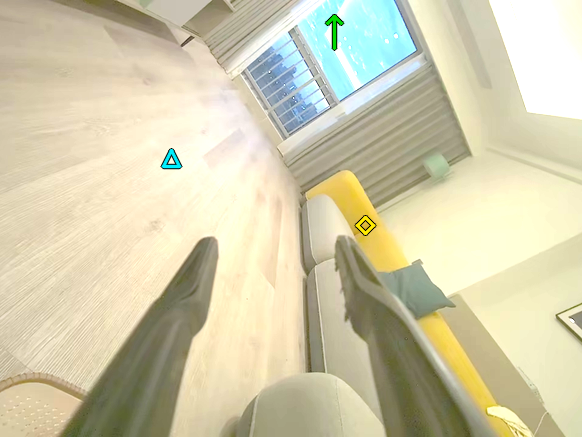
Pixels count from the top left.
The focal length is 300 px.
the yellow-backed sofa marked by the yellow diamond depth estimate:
3.08 metres.
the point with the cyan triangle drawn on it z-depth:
1.24 metres.
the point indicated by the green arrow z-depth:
3.27 metres.
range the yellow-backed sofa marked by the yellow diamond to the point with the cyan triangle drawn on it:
2.26 metres.
